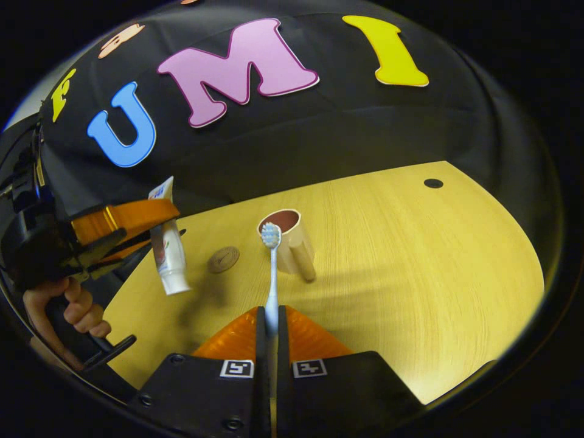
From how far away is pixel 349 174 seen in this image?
56.5 cm

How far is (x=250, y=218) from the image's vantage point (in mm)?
570

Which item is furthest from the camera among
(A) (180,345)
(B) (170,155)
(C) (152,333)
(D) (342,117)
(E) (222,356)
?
(B) (170,155)

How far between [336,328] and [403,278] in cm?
12.7

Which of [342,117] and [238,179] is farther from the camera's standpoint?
[238,179]

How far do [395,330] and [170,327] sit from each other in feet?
1.336

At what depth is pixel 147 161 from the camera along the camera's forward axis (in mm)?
494

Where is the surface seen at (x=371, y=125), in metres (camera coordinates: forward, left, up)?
(0.429, -0.215, 0.275)

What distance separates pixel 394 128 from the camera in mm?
423

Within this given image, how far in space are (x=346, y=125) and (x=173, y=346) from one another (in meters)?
0.683

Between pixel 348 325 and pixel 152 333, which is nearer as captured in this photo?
pixel 348 325

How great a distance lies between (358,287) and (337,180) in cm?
39.8

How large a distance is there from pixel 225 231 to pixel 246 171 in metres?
0.214

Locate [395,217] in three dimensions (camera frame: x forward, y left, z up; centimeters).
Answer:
(36.1, -21.2, 0.5)

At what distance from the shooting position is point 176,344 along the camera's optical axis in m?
0.246

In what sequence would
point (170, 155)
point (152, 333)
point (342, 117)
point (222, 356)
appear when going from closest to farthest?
point (222, 356) < point (152, 333) < point (342, 117) < point (170, 155)

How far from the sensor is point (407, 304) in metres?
0.206

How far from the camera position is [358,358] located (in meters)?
0.061

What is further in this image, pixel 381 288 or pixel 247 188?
pixel 247 188

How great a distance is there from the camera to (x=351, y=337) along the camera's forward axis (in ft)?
0.650

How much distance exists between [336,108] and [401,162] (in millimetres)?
267

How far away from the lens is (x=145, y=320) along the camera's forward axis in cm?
31.3

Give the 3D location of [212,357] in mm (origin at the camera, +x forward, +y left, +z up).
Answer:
(64, 35, -74)
